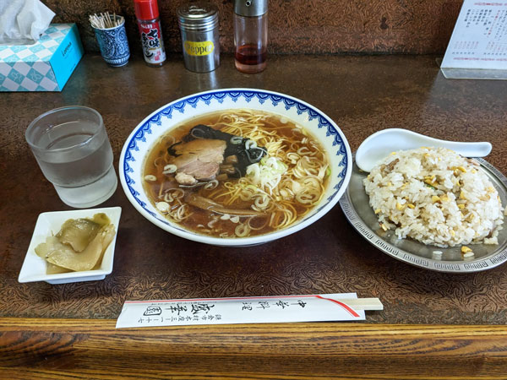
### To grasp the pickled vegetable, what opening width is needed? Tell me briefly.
Around 44 mm, I'd say.

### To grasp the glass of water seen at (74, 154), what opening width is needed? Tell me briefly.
Around 65 mm, I'd say.

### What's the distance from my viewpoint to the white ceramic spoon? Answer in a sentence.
It's 563 mm away.

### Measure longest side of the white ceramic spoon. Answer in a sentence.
It comes to about 126 mm.

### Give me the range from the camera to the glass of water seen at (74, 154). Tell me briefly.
About 491 mm from the camera.

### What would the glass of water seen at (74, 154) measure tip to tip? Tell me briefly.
Looks like 93 mm.

